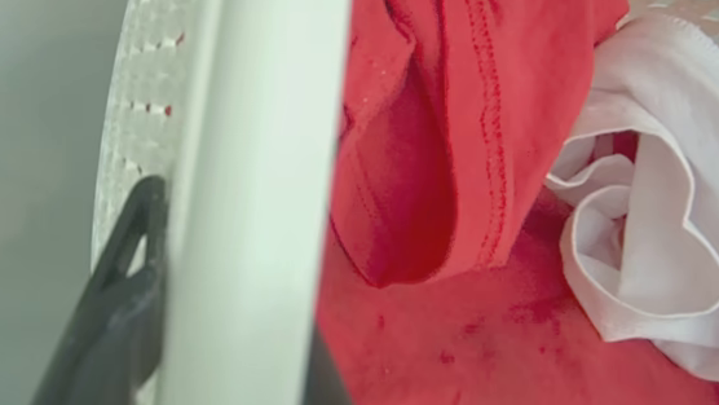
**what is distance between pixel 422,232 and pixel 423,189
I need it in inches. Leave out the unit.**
0.4

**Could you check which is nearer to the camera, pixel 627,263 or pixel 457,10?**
pixel 457,10

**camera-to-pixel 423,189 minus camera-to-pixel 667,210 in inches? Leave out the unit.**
-1.5

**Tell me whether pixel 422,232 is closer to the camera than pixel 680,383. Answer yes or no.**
yes

